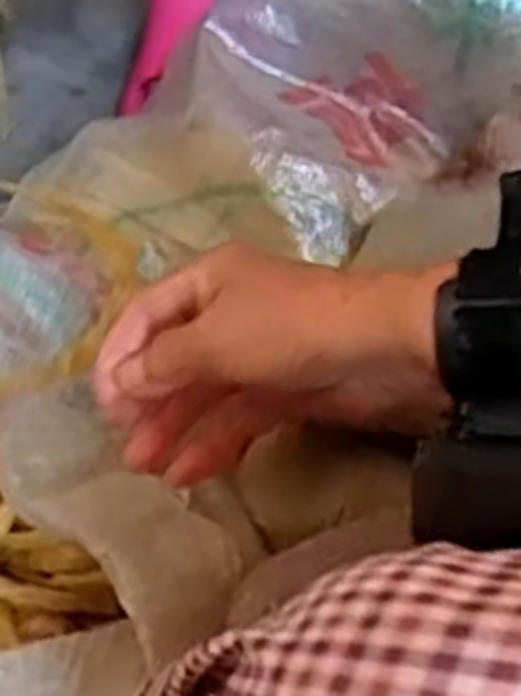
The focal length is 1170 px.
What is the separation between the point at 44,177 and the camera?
735mm

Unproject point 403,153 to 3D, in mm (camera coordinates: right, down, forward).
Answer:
(84, -116, 697)

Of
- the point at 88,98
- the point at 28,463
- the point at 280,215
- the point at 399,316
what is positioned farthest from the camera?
the point at 88,98

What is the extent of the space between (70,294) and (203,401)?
0.213m

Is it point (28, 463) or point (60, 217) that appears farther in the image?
point (60, 217)

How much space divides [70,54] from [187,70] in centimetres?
28.6

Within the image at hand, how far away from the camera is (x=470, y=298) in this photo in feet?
1.248

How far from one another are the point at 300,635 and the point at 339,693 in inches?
1.02

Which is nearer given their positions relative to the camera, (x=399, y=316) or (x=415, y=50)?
(x=399, y=316)

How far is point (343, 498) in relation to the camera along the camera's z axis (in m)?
0.607

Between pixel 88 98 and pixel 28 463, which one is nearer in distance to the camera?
pixel 28 463

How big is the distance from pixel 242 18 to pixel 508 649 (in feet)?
1.695

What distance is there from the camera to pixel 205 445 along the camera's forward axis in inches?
18.46

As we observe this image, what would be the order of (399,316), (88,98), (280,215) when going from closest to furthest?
1. (399,316)
2. (280,215)
3. (88,98)

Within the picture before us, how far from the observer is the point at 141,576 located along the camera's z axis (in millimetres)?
511

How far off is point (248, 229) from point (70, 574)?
21.7cm

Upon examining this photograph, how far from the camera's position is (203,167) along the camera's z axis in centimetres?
68.1

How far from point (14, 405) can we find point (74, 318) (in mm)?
69

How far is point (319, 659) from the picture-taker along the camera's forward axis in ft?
0.802

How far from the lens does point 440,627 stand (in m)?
0.231

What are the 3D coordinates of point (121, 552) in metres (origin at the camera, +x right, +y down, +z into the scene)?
(-0.062, 0.089, 0.523)

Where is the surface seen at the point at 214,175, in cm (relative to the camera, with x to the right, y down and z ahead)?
(-2.7, -10.1, 67.8)

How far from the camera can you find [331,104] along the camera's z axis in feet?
2.260
